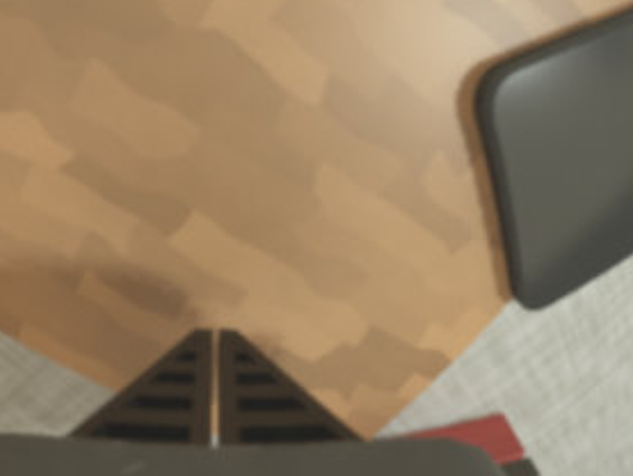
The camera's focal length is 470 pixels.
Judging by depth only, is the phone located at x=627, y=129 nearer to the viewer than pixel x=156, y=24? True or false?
False.
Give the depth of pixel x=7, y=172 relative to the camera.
I'd say 3.6 inches.
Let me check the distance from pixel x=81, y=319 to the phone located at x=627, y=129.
I get 6.3 inches.
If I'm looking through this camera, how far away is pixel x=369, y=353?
The depth is 5.3 inches.
